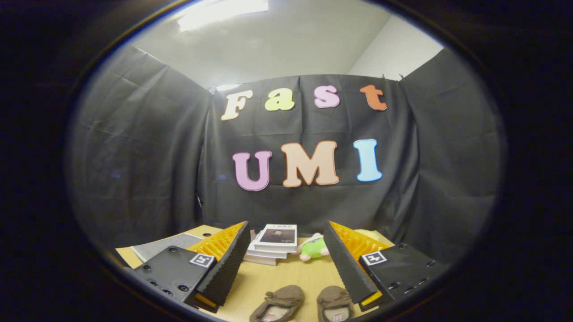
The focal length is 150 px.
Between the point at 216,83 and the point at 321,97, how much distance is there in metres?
1.366

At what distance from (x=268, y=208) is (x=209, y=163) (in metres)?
0.626

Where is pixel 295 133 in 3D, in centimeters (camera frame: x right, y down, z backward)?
(3.7, -27.0, -100.1)

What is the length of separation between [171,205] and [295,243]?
899 mm

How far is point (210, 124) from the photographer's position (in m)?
1.139

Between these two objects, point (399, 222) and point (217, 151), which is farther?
point (217, 151)

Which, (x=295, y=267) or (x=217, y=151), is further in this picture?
(x=217, y=151)

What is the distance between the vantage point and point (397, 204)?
76.4cm

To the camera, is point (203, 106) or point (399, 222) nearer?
point (399, 222)

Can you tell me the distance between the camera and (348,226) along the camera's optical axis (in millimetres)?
821

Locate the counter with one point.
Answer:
(277, 279)

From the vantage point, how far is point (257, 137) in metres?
1.055

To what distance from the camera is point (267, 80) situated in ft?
3.737

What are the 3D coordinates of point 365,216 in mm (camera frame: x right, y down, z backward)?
(483, 367, -801)

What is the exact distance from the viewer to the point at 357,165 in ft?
2.925

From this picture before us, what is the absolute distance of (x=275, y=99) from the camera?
1.076 m

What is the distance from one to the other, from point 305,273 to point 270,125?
41.60 inches

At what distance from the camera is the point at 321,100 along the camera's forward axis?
100.7 centimetres

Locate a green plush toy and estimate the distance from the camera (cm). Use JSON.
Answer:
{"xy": [313, 248], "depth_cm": 48.7}
